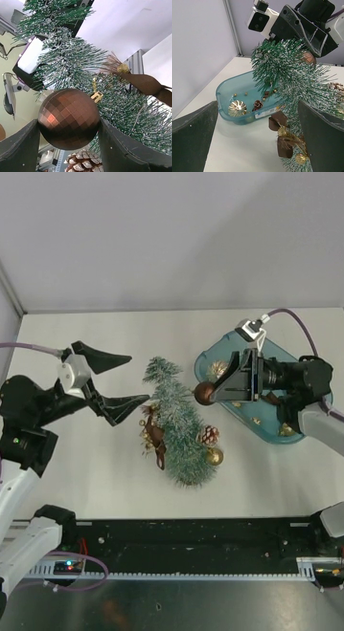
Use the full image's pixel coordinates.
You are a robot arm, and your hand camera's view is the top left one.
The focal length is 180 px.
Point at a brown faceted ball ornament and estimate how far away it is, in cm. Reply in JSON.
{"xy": [69, 118], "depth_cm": 12.7}
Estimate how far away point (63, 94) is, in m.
0.14
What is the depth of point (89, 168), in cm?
18.9
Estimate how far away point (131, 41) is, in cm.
75.8
